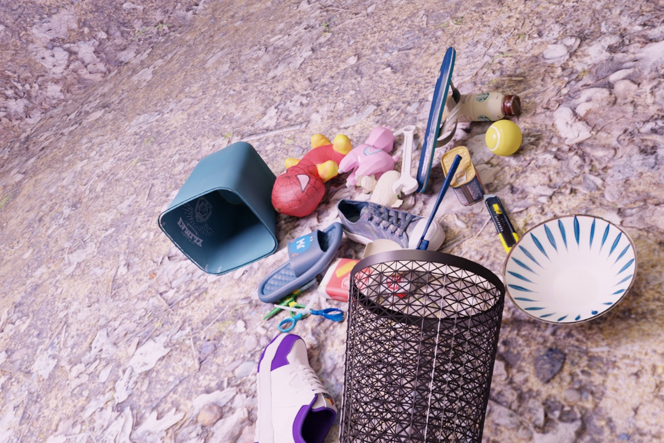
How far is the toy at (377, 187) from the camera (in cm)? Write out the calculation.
Edges: (358, 180), (397, 180)
Physical span across the view ≈ 7.6 cm
Apparent span = 397 − 358 = 39 px
Focal length ≈ 560 px
Depth = focal length × physical span / apparent span = 560 × 7.6 / 39 = 109.1 cm
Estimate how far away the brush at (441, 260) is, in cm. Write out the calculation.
Edges: (353, 267), (503, 283)
Physical span across the view ≈ 23.1 cm
Apparent span = √((503 − 353)² + (283 − 267)²) = 151 px
Depth = focal length × physical span / apparent span = 560 × 23.1 / 151 = 85.7 cm
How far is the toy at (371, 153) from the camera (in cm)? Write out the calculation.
Edges: (338, 170), (395, 138)
Physical span across the view ≈ 13.8 cm
Apparent span = √((395 − 338)² + (170 − 138)²) = 65 px
Depth = focal length × physical span / apparent span = 560 × 13.8 / 65 = 118.9 cm
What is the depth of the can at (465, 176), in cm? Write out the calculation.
Edges: (451, 149), (474, 203)
Physical span across the view ≈ 10.6 cm
Apparent span = √((474 − 451)² + (203 − 149)²) = 59 px
Depth = focal length × physical span / apparent span = 560 × 10.6 / 59 = 100.6 cm
